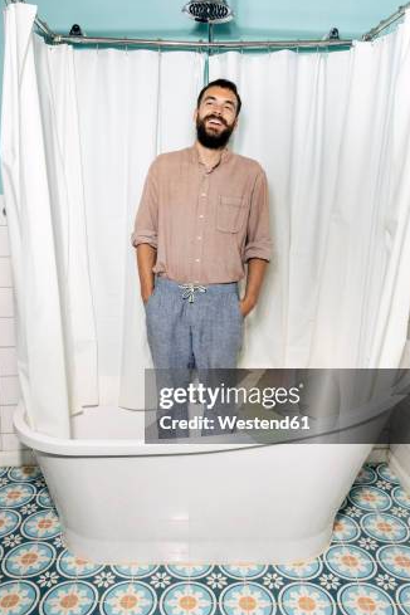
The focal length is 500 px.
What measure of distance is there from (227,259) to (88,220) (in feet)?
2.07

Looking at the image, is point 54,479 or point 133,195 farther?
point 133,195

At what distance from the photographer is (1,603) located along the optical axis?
1626mm

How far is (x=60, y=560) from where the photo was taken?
5.91 ft

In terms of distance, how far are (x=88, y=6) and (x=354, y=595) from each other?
94.1 inches

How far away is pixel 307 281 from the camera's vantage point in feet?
7.00

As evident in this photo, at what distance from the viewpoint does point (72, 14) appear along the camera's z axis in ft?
6.54

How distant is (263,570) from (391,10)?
2.22 m

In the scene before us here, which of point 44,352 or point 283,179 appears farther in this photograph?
point 283,179

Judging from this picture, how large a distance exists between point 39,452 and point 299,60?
1.72 m

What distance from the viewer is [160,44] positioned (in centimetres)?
187

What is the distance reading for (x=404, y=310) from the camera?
1.65 metres

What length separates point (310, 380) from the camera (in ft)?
7.31

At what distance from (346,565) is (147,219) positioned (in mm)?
1431

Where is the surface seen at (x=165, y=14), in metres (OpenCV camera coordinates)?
(-0.16, -1.21, 2.00)

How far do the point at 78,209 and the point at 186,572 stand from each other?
1402mm

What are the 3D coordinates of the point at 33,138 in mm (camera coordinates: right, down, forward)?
(-541, -531, 1543)

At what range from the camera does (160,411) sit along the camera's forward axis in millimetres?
2052

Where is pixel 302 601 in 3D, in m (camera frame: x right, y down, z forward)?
(0.31, 0.93, 1.65)

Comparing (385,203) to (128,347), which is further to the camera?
(128,347)

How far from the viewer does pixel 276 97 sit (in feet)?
6.44
